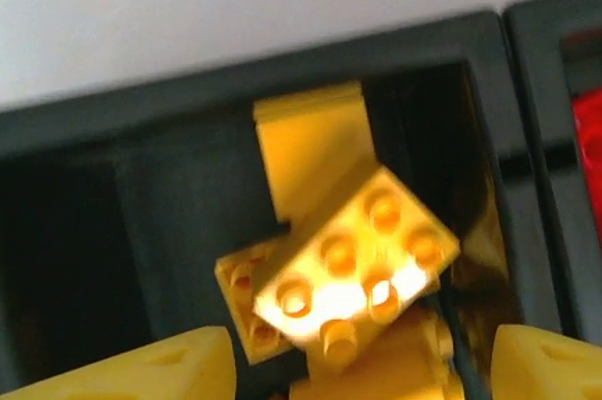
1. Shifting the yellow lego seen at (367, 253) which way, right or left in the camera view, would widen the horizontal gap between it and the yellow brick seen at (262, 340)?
Right
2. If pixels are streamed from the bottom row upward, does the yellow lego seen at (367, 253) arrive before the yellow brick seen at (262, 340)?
No
